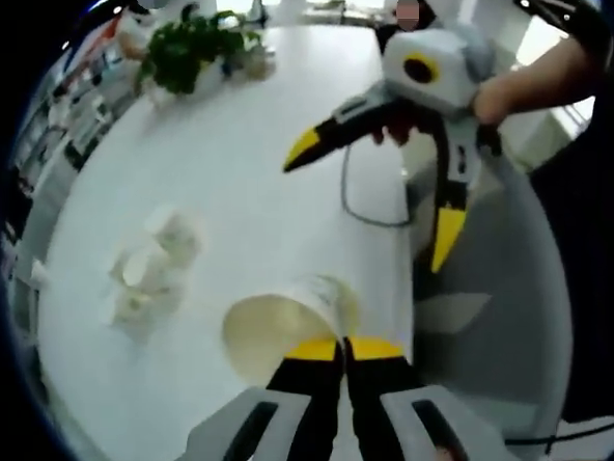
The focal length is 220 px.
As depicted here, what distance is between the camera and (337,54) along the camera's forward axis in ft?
2.256

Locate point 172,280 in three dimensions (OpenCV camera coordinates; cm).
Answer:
(-19.1, 6.6, 26.2)

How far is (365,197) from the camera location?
13.10 inches

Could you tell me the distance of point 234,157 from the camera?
0.399m

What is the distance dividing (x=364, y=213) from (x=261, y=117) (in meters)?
0.335

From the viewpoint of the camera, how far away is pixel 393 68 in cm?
12.6

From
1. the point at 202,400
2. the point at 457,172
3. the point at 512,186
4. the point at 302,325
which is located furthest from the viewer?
the point at 202,400

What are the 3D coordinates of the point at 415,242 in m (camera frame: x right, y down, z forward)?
(0.156, 0.016, 0.293)

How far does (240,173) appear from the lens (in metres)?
0.375

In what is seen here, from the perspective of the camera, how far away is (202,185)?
1.220ft

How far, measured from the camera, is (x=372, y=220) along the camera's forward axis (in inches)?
12.33

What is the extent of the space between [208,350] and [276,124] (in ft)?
1.436

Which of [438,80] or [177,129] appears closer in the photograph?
[438,80]

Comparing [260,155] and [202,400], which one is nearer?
[202,400]

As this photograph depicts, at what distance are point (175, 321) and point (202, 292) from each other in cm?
6.6

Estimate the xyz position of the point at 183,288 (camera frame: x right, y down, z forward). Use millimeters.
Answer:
(-188, 81, 284)

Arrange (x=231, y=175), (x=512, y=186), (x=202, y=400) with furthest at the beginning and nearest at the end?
(x=231, y=175)
(x=202, y=400)
(x=512, y=186)

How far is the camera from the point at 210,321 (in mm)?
261

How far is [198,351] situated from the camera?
0.241 m

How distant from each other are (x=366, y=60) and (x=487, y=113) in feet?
2.535

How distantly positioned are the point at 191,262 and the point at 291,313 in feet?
0.869

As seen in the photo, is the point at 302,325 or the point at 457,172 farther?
the point at 457,172

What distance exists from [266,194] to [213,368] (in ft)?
0.882
